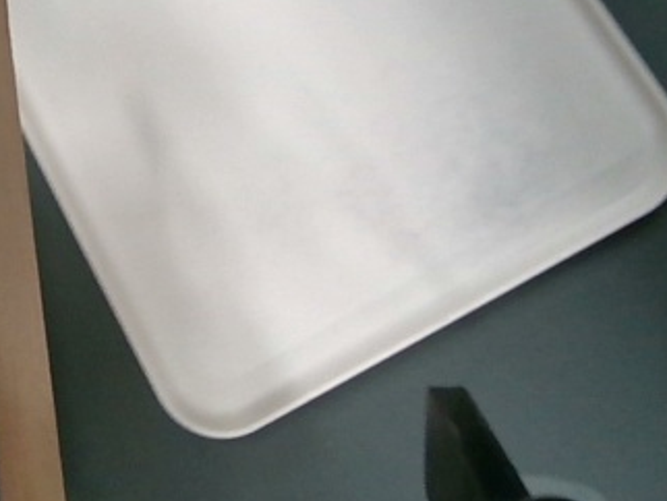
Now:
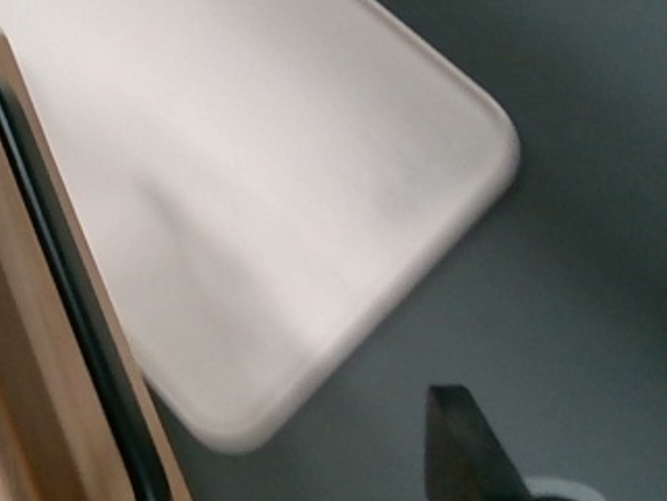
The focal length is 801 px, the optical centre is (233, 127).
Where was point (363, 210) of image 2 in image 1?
[452, 195]
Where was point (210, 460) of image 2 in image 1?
[171, 442]
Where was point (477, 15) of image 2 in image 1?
out of view
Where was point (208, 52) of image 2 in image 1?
out of view
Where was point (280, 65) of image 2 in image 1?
out of view
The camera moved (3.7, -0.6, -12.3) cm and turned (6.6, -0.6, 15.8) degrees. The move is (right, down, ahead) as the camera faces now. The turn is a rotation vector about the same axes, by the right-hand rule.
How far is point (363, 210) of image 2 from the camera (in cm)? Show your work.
Match in image 1: (452, 195)
Lens distortion: small
Corrected for the turn = (452, 195) rotated by (-6.6, 0.6, -15.8) degrees = (487, 224)
Parallax in x = 487 - 363 = 124 px
Pixels from centre = 487 - 233 = 254 px
Depth = (focal length × move right - pixels from centre × move ahead) / parallax = (801 × 3.7 - 254 × (-12.3)) / 124 = (2963.7 - (-3124.2)) / 124 = 6087.9 / 124 = 49.1 cm
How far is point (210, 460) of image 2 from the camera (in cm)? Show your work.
Match in image 1: (171, 442)
Lens distortion: small
Corrected for the turn = (171, 442) rotated by (-6.6, 0.6, -15.8) degrees = (282, 557)
Parallax in y = 557 - 460 = 97 px
Pixels from centre = 557 - 127 = 430 px
Depth = (focal length × move down - pixels from centre × move ahead) / parallax = (801 × (-0.6) - 430 × (-12.3)) / 97 = (-480.6 - (-5289)) / 97 = 4808.4 / 97 = 49.6 cm
